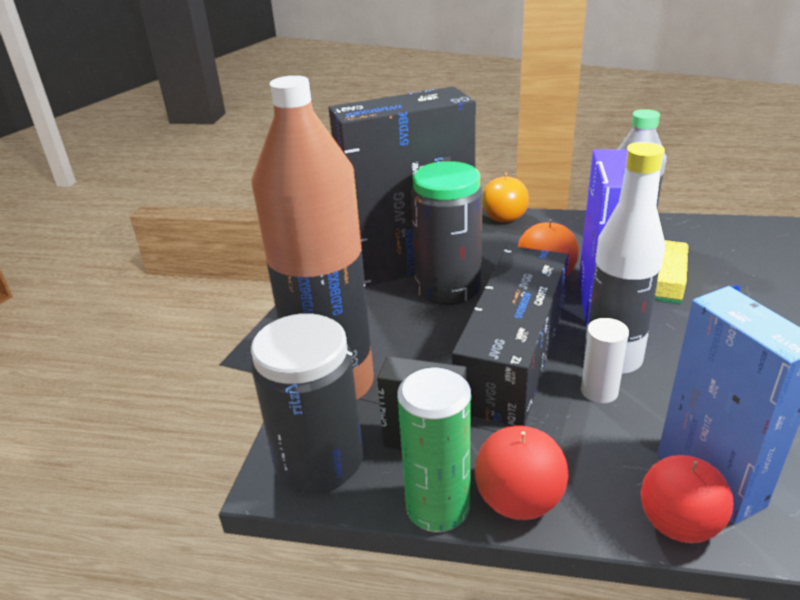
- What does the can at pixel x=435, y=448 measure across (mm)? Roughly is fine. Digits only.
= 50
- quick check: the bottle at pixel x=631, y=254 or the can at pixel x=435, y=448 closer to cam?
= can
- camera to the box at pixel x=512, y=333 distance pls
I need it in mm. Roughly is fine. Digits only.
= 641
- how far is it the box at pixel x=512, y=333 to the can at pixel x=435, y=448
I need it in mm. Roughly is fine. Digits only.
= 185
